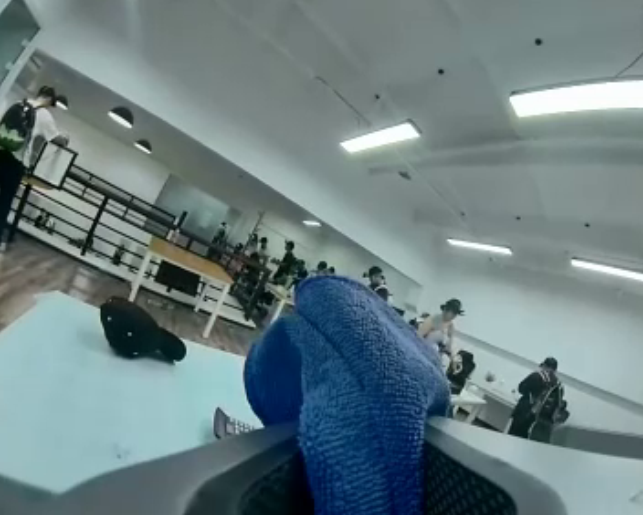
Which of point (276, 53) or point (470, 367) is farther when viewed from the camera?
point (470, 367)

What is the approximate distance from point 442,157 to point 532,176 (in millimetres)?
1231

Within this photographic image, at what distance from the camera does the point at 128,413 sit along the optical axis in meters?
0.513

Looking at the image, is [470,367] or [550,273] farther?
[470,367]

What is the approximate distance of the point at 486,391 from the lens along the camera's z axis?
12.324 feet

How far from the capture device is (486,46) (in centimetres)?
190.4

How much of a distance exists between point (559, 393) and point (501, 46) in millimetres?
3797

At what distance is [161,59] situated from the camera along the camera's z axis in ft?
10.150

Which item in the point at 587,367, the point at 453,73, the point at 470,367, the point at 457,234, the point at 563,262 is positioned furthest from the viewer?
the point at 457,234

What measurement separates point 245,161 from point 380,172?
233.5cm

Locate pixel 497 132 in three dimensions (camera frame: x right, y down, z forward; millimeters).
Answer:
(1965, -1499, 2649)

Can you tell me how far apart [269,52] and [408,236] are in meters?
4.345

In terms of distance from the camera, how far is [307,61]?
3270 millimetres

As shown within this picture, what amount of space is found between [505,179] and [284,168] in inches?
128.45

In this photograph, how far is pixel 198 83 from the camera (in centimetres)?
340.3

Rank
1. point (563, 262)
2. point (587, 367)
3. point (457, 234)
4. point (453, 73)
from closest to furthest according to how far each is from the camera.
1. point (453, 73)
2. point (587, 367)
3. point (563, 262)
4. point (457, 234)

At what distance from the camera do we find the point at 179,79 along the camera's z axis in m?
3.286

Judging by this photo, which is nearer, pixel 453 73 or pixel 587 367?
pixel 453 73

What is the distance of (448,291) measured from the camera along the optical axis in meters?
5.699

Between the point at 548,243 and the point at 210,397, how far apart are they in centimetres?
494.5

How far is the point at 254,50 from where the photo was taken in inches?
134.84

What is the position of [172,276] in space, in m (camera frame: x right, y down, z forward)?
(-2.290, 0.265, 4.092)

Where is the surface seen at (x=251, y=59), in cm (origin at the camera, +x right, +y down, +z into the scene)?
(-108.2, -283.5, 356.9)
